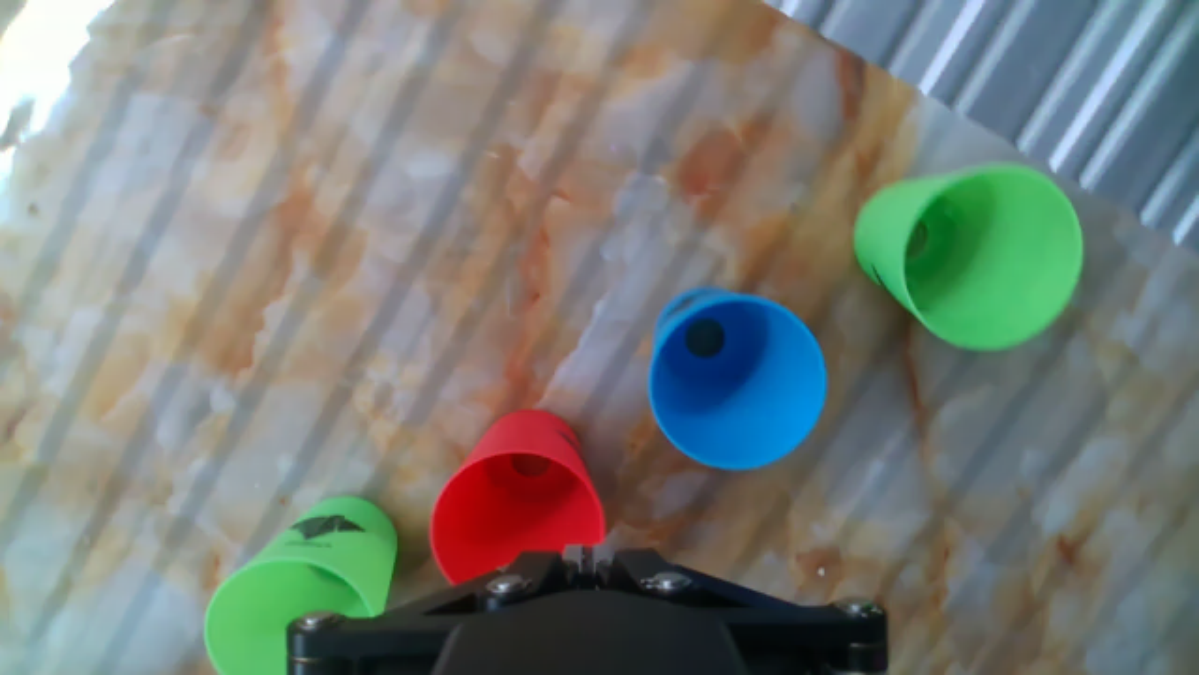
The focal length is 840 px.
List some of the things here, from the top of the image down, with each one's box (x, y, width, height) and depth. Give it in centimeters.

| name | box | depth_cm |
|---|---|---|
| green cup | [854, 165, 229, 186] | 40.5 |
| blue cup | [648, 289, 180, 180] | 44.0 |
| red cup | [429, 411, 176, 172] | 45.6 |
| green cup | [204, 497, 193, 178] | 38.3 |

